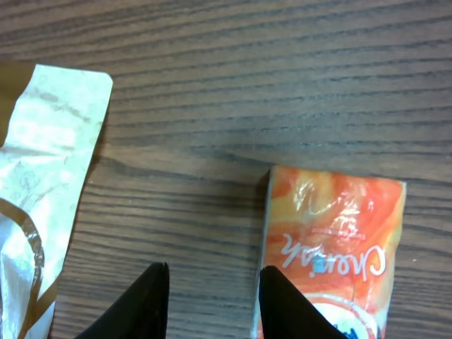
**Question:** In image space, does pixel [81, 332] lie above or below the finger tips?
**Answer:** below

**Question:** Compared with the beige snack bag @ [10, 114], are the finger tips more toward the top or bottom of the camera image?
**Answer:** bottom

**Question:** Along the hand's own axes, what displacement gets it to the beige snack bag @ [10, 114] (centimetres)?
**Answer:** 10.3 to the left, 3.3 up, 7.7 forward

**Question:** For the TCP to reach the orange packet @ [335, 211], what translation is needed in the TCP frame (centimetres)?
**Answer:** 4.6 to the right, 0.7 up, 2.9 forward

